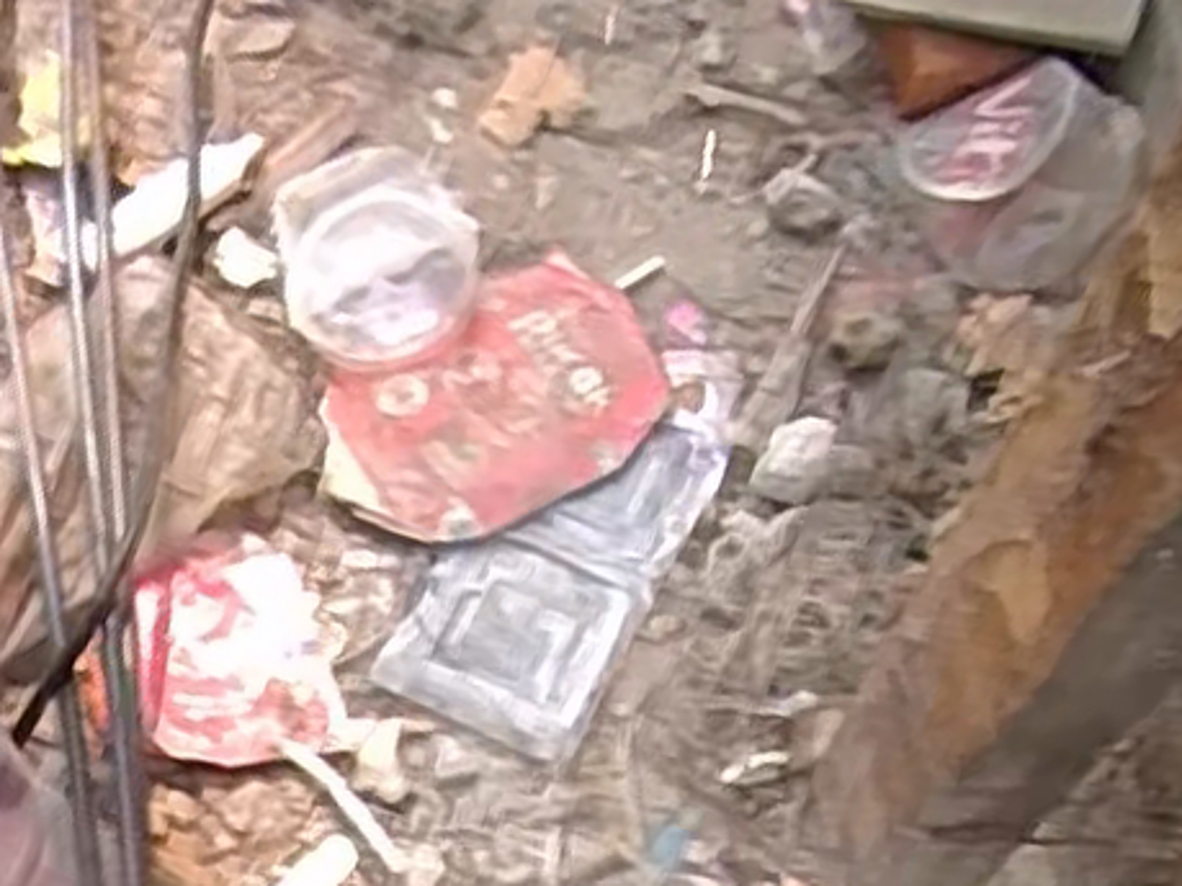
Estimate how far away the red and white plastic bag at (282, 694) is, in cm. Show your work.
Edges: (260, 540), (383, 873)
Actual span ≈ 12.8 cm
Span in the image = √((383 - 260)² + (873 - 540)²) = 355 px
Focal length ≈ 1740 px
Depth = focal length · actual span / span in the image = 1740 · 12.8 / 355 = 62.7 cm
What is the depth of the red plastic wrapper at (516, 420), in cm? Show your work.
Edges: (324, 491), (644, 327)
Actual span ≈ 14.2 cm
Span in the image = √((644 - 324)² + (491 - 327)²) = 360 px
Depth = focal length · actual span / span in the image = 1740 · 14.2 / 360 = 68.6 cm
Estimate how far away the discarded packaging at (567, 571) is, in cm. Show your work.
Edges: (692, 415), (506, 750)
Actual span ≈ 14.7 cm
Span in the image = √((692 - 506)² + (750 - 415)²) = 383 px
Depth = focal length · actual span / span in the image = 1740 · 14.7 / 383 = 66.8 cm
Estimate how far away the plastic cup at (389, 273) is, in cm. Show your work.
Edges: (374, 146), (374, 370)
Actual span ≈ 9.0 cm
Span in the image = 370 - 146 = 224 px
Depth = focal length · actual span / span in the image = 1740 · 9.0 / 224 = 69.9 cm
